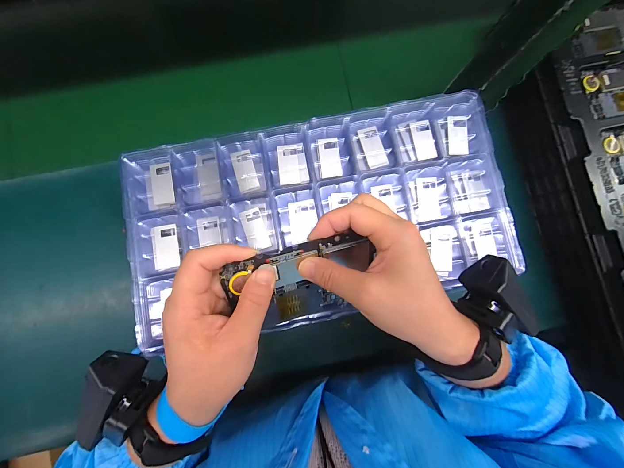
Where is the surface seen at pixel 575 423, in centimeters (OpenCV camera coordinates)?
(20.5, 14.7, 21.1)

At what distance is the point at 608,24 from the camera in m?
0.355

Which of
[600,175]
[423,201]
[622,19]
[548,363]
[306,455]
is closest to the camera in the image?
[306,455]

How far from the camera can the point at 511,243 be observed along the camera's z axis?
0.278 meters

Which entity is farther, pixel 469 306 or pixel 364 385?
pixel 364 385

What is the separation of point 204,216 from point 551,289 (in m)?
0.505

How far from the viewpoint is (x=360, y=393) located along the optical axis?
24.0cm

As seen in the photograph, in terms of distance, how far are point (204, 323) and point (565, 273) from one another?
0.473 m

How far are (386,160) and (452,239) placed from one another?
0.110 meters

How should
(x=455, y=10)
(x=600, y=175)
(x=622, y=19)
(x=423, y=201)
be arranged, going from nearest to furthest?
(x=423, y=201)
(x=600, y=175)
(x=622, y=19)
(x=455, y=10)

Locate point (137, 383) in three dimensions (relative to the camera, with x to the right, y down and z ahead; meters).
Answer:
(-0.130, 0.112, 0.202)

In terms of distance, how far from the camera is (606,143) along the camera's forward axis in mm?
339

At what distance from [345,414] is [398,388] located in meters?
0.058

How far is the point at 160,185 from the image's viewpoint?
0.288 m

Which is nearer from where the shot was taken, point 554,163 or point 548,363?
point 548,363

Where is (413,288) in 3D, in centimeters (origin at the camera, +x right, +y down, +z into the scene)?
(6.4, 3.4, 17.1)

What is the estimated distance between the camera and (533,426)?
212mm

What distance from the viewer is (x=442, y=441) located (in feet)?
0.645

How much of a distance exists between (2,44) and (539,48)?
876 mm

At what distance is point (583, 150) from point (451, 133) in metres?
0.182

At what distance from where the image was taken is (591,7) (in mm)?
228

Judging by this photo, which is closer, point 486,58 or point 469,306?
point 469,306

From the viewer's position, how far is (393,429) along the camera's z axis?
0.659ft
